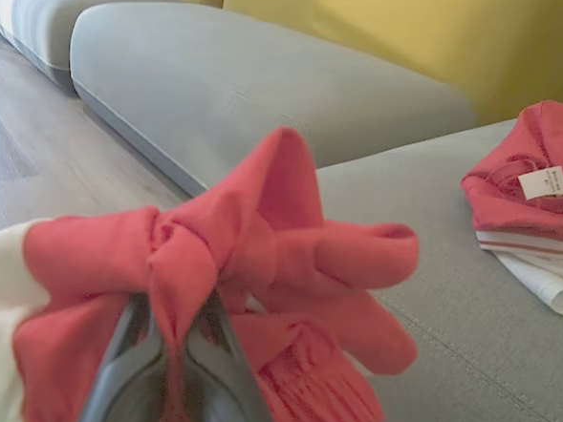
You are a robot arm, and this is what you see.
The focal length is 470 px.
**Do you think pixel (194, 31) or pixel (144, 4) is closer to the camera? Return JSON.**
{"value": "pixel (194, 31)"}

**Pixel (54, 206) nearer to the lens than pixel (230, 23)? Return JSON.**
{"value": true}

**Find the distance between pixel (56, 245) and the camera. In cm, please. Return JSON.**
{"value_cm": 10.4}

